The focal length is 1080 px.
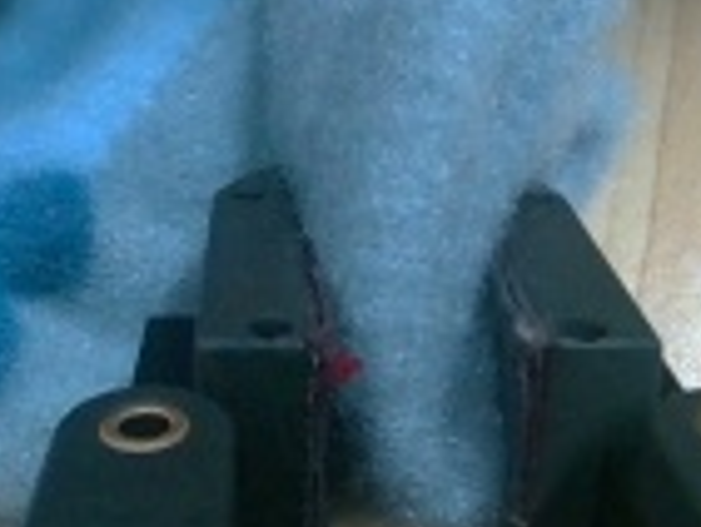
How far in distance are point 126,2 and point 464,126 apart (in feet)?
0.134

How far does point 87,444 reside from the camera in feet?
0.223

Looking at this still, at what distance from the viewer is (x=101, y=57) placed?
10.6 cm

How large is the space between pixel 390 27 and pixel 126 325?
0.122 ft

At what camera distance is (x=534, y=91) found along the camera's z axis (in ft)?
0.302

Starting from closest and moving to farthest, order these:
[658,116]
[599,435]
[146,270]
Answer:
[599,435], [146,270], [658,116]

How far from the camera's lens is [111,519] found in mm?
62

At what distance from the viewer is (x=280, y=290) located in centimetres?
8.1

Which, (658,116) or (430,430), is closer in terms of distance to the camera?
(430,430)

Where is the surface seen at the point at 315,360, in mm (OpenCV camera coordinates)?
(-3, 7, 76)

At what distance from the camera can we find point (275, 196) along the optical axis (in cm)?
9.7

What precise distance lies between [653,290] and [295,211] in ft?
0.177

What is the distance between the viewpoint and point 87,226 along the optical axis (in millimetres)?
101

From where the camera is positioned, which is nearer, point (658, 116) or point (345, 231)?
point (345, 231)

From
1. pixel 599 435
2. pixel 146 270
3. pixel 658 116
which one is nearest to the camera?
pixel 599 435

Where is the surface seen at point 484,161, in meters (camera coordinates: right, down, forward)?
(0.011, -0.008, 0.089)

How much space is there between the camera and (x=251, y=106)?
0.104 metres

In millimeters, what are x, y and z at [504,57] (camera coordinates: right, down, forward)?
(12, -17, 88)

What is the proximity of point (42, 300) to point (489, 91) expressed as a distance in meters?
0.045

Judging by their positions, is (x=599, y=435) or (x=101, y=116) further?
(x=101, y=116)

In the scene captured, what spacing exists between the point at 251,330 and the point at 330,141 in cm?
2.2

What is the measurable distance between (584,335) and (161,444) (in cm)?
3.1

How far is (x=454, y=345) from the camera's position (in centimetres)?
8.5
